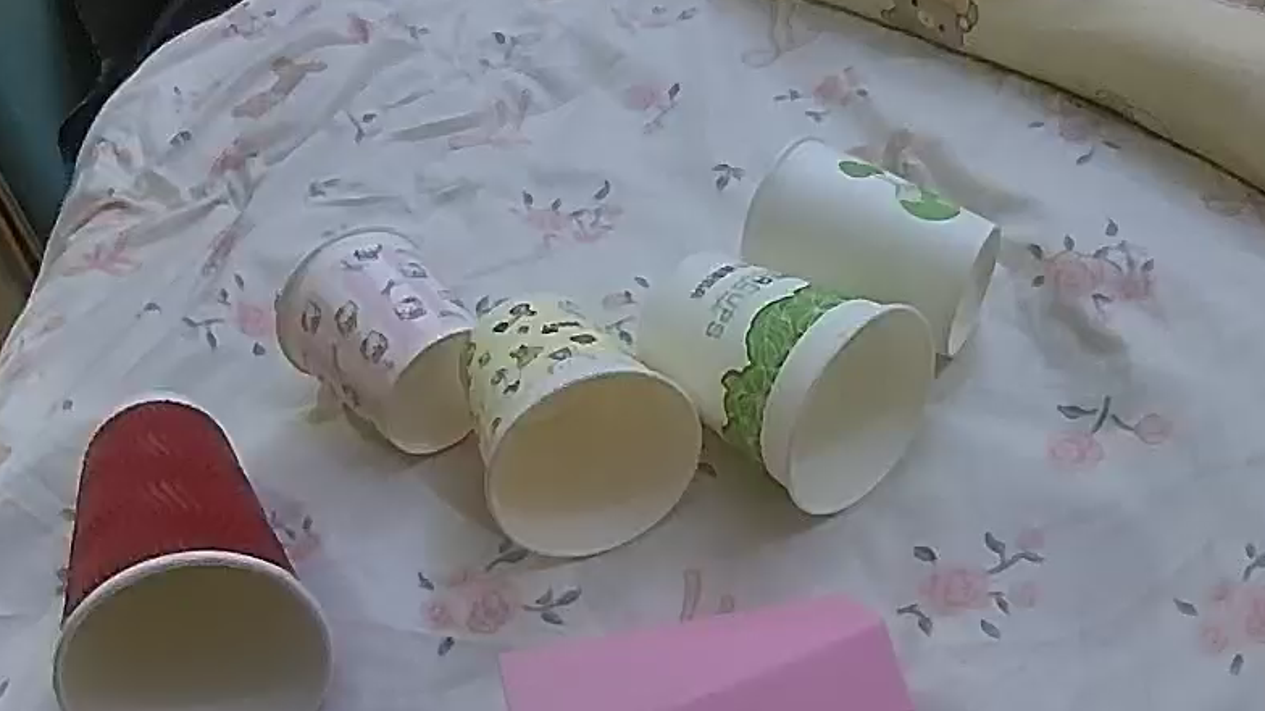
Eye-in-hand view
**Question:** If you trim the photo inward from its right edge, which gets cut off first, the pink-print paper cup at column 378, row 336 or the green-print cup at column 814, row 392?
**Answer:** The green-print cup.

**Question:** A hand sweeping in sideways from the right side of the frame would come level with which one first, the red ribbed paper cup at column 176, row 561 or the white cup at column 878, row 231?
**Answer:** The white cup.

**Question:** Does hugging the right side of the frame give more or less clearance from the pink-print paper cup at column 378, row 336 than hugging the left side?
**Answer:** More.

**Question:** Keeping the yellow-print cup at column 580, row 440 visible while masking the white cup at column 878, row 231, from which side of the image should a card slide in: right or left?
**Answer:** Right.

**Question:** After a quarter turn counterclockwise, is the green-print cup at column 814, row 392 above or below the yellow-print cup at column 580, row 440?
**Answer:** Above.

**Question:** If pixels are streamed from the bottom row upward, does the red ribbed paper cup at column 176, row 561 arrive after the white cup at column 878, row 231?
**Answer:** No.

